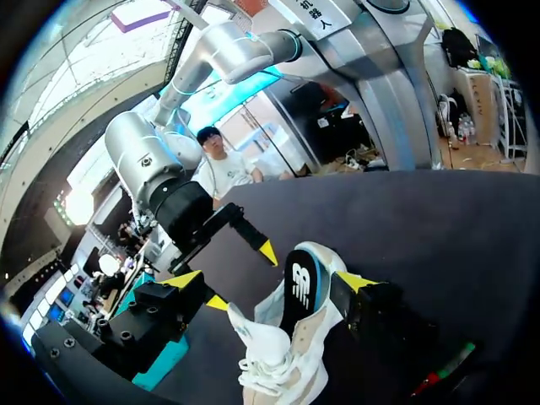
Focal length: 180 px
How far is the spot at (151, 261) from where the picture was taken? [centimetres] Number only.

203.6

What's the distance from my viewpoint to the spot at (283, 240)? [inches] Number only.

17.7

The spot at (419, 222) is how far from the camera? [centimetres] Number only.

23.6

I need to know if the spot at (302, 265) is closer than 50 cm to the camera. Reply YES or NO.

YES

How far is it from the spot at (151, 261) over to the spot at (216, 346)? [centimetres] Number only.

236.6

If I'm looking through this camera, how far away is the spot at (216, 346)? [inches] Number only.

11.6

